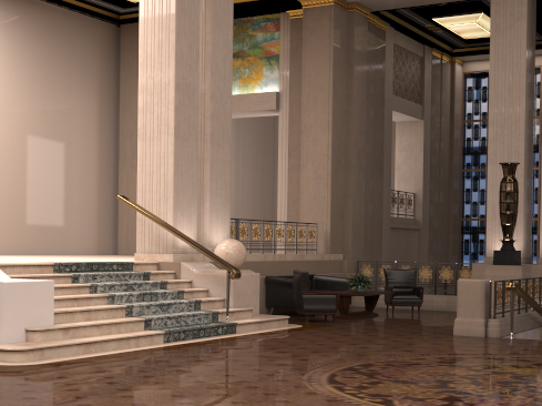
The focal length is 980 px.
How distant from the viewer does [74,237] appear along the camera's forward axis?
21654 mm

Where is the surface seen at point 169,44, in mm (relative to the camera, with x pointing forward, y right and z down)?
(15271, -1589, -2446)

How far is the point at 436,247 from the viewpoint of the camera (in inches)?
1019

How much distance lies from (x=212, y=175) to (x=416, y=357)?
605 cm

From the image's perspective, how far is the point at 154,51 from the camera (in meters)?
15.4

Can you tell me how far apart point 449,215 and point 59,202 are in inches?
428

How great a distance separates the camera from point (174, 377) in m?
8.99

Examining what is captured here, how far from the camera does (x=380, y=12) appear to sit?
22.2 meters

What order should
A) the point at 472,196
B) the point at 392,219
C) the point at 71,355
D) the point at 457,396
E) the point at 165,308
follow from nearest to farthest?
the point at 457,396
the point at 71,355
the point at 165,308
the point at 392,219
the point at 472,196

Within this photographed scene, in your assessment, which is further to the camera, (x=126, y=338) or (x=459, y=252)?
(x=459, y=252)

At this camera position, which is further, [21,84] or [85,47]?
[85,47]

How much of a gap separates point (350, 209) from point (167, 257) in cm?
655

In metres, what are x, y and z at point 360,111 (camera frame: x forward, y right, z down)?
(21.14, 1.90, -1.94)

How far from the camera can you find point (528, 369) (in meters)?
10.2

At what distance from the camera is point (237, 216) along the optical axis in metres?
28.0

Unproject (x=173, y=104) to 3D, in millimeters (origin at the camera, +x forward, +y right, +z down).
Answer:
(15186, -1516, -1515)

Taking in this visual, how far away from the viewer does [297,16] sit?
21.5m

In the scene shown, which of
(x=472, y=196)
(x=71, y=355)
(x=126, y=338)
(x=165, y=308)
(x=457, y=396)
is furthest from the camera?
(x=472, y=196)

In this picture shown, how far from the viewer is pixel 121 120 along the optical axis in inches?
898

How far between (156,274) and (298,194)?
722cm

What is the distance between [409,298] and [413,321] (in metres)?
1.95

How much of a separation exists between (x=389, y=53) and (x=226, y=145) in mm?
7767

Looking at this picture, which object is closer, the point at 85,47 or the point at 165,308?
the point at 165,308
